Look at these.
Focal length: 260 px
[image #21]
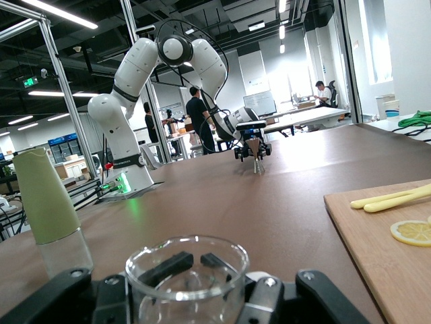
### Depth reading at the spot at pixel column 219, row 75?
Around 99.1 centimeters.

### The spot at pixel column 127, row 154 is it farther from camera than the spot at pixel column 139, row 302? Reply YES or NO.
YES.

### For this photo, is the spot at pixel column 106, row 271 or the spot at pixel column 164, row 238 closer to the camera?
The spot at pixel column 106, row 271.

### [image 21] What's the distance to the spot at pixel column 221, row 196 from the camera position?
Around 72.5 centimeters.

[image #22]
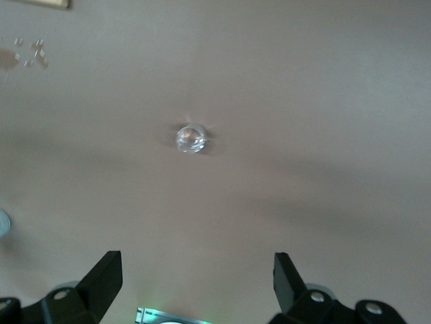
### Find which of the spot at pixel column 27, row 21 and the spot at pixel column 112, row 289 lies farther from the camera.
The spot at pixel column 27, row 21.

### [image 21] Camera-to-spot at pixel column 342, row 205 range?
Around 44.2 centimeters.

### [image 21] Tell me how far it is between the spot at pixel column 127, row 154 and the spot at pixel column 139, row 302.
Around 97.1 centimeters.

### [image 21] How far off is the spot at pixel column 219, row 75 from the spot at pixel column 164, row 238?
Around 67.4 centimeters.

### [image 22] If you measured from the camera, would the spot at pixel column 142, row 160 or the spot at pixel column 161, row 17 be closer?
The spot at pixel column 161, row 17.

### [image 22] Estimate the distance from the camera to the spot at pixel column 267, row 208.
Around 55.3 centimeters.

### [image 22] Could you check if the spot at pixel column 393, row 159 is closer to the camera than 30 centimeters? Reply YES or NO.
NO.

